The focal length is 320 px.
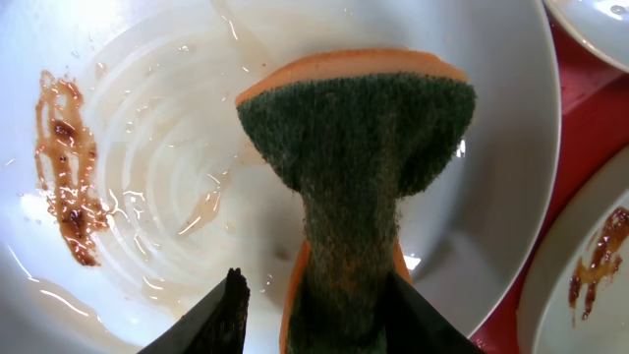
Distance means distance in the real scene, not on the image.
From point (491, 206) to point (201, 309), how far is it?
101 millimetres

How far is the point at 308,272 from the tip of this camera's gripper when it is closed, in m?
0.01

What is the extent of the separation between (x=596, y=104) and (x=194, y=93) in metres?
0.14

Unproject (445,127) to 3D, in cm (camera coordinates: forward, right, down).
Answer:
(6.9, 2.8, -1.1)

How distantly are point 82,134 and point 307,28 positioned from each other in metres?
0.07

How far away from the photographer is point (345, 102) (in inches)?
2.54

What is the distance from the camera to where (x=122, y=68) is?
8.6cm

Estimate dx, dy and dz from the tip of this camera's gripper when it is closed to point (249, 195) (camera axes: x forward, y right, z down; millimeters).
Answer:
(9, -21, -28)

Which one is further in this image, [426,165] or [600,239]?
[600,239]

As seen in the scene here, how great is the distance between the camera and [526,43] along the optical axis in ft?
0.31

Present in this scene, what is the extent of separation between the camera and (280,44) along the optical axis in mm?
90

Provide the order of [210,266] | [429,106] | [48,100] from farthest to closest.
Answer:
[210,266], [48,100], [429,106]

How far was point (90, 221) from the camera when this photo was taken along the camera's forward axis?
10.0 centimetres

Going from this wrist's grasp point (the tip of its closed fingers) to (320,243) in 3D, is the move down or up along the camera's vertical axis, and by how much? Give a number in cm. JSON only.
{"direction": "up", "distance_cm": 1.8}

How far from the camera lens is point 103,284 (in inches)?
4.29

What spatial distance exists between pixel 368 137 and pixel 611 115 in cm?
10.7

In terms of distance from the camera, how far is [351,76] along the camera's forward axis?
0.212 ft

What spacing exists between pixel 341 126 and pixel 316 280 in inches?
1.61

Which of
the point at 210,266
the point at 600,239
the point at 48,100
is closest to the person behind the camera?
the point at 48,100

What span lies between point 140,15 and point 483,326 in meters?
0.18

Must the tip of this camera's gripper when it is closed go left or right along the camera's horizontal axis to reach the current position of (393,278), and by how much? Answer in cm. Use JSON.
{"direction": "right", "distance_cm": 2.2}

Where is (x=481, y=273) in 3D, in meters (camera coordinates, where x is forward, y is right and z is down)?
(0.122, 0.064, 0.037)

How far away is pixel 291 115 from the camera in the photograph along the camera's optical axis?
0.219 ft

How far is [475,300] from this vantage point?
0.12 metres

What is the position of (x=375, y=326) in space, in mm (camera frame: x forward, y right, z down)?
(86, 16, 40)

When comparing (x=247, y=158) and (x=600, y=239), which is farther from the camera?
(x=600, y=239)

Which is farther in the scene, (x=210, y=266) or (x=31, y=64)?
(x=210, y=266)
